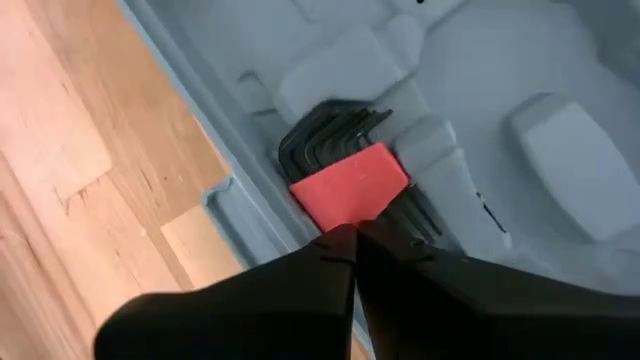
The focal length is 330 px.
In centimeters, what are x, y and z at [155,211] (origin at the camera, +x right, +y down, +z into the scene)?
(-7.6, 1.4, 14.7)

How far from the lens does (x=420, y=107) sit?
0.11 m

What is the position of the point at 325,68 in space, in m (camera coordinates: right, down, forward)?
(0.001, -0.037, 0.107)

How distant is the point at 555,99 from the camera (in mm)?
98

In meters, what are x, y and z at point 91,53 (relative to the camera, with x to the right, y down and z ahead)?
(-0.101, -0.056, 0.140)

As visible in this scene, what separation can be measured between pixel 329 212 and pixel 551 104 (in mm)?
76

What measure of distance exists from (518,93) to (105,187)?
0.569 feet

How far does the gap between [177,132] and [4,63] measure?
0.10m

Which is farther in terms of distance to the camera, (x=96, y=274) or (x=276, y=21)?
(x=96, y=274)

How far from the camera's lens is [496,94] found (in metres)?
0.10

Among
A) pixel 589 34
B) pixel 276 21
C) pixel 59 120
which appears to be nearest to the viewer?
pixel 589 34

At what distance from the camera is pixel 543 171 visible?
100mm

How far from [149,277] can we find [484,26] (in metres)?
0.17

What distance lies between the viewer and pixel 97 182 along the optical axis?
0.15m

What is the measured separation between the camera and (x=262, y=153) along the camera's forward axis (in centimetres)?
12.1

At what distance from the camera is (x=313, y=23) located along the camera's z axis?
4.42 inches

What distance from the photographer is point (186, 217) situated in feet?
0.47

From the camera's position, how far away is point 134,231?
0.496ft

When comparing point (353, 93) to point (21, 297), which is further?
point (21, 297)

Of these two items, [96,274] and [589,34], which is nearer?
[589,34]

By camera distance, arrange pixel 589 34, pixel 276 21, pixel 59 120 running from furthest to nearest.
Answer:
pixel 59 120
pixel 276 21
pixel 589 34

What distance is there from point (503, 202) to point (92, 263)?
0.19m

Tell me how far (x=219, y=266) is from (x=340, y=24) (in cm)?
11.1
